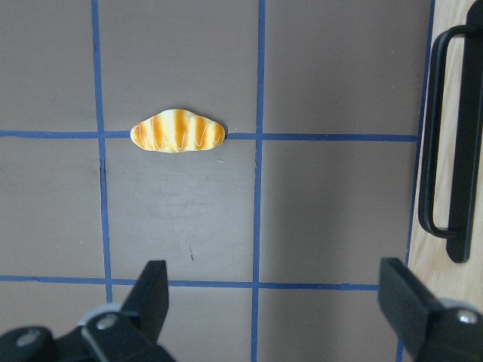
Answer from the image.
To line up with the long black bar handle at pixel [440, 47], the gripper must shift right.
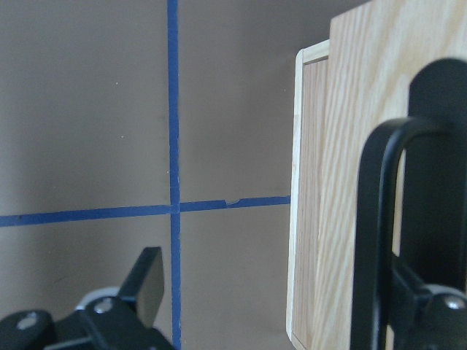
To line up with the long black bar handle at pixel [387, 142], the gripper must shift right.
